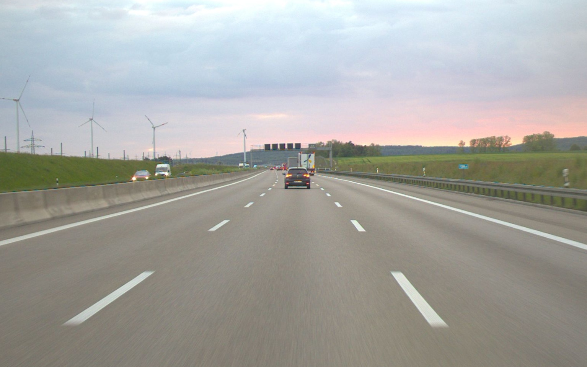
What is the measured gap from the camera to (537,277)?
57.8ft

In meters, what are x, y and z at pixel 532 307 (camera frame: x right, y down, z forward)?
(2.55, 1.31, 13.94)

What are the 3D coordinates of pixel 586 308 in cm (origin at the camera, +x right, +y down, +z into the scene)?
(312, 132, 1388)

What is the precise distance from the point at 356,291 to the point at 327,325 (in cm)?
325

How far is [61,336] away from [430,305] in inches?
170

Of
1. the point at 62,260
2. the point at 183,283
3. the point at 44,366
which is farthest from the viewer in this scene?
the point at 62,260

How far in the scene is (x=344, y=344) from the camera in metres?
11.1

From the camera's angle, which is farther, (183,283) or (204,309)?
(183,283)

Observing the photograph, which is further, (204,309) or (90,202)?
(90,202)

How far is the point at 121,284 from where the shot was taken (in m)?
16.5

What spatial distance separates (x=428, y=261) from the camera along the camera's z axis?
20368 mm

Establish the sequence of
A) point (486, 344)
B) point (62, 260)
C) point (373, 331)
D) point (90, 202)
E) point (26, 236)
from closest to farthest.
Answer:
point (486, 344), point (373, 331), point (62, 260), point (26, 236), point (90, 202)

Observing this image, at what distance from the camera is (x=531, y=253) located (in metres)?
22.0

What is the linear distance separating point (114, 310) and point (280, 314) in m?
1.74

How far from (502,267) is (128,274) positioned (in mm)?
5515

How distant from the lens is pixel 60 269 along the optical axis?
60.8 feet

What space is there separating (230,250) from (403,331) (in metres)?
11.1

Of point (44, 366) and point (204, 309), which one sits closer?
point (44, 366)

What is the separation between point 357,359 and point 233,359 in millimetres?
959

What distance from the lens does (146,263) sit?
1965cm

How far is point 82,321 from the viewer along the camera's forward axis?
12592 mm

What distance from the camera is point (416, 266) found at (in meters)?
19.2

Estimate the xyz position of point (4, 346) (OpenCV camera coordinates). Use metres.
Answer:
(-2.38, 1.34, 10.87)
